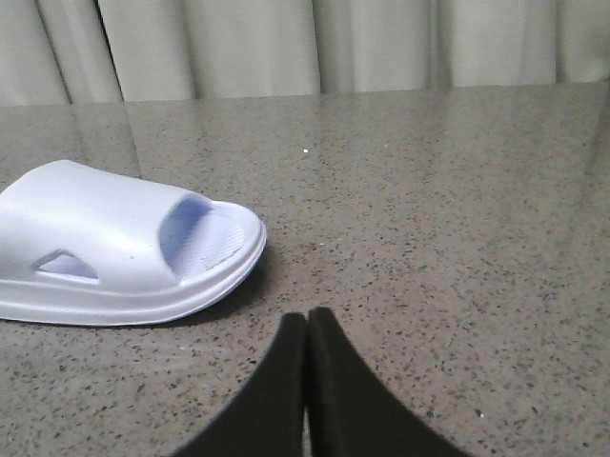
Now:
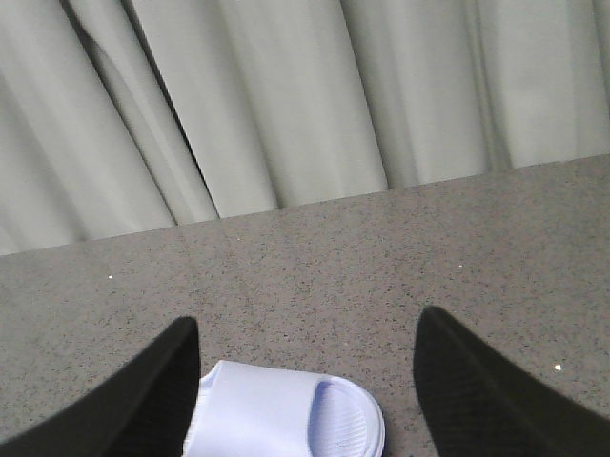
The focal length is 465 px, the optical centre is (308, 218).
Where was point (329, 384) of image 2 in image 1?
[208, 209]
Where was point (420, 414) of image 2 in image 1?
[314, 250]
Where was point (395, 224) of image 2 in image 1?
[321, 115]
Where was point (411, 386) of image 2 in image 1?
[309, 228]
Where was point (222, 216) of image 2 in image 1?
[127, 100]
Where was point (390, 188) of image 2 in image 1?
[322, 93]
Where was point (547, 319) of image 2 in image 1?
[473, 184]
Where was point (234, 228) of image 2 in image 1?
[139, 108]
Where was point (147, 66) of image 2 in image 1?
out of view
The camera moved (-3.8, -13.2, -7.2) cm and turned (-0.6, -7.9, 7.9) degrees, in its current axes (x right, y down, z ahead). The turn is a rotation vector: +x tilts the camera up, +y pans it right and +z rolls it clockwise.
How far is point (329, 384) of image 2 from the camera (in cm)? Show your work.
In image 1: (208, 209)
Lens distortion: small
Without the rotation = (208, 209) rotated by (0.6, 7.9, -7.9) degrees = (273, 214)
Disparity in y = 214 - 384 = -170 px
Pixels from centre = 214 - 218 = -4 px
Depth = (focal length * move down - pixels from centre * move ahead) / disparity = (465 * (-13.2) - (-4) * (-7.2)) / (-170) = (-6138 - 28.8) / (-170) = -6166.8 / (-170) = 36.3 cm
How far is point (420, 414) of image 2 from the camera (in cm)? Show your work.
In image 1: (314, 250)
Lens distortion: small
Without the rotation = (314, 250) rotated by (0.6, 7.9, -7.9) degrees = (383, 240)
Disparity in y = 240 - 414 = -174 px
Pixels from centre = 240 - 218 = 22 px
Depth = (focal length * move down - pixels from centre * move ahead) / disparity = (465 * (-13.2) - 22 * (-7.2)) / (-174) = (-6138 - (-158.4)) / (-174) = -5979.6 / (-174) = 34.4 cm
